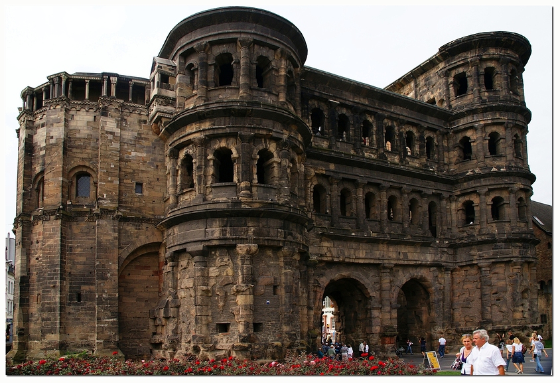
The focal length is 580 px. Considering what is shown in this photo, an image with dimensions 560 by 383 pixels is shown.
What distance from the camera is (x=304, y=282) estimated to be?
24297mm

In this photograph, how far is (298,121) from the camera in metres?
23.9

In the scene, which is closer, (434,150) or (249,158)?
(249,158)

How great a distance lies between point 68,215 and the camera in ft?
79.3

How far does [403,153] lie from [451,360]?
35.4 ft

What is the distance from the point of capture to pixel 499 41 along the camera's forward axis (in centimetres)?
3188

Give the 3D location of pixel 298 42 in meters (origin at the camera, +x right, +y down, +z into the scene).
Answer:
(0.80, -6.57, 25.36)

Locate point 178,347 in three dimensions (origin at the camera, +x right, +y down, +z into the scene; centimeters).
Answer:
(-389, 600, 2217)

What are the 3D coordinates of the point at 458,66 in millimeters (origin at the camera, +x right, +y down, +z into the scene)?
(10150, -7107, 32844)

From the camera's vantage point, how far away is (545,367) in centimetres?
2198

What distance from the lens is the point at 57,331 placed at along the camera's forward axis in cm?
2270

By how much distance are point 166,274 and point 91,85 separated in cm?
950

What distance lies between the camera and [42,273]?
23.5 meters

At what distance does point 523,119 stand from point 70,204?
79.8 feet

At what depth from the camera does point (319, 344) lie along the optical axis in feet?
80.3

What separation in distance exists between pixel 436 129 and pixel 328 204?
9.24m

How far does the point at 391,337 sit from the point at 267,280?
8.72 m

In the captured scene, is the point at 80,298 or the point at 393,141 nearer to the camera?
the point at 80,298

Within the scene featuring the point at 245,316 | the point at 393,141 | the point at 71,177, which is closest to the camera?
the point at 245,316

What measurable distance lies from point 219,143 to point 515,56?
1934 cm

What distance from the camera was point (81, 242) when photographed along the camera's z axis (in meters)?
24.2

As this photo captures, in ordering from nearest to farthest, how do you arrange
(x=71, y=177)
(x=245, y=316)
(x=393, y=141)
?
(x=245, y=316) < (x=71, y=177) < (x=393, y=141)
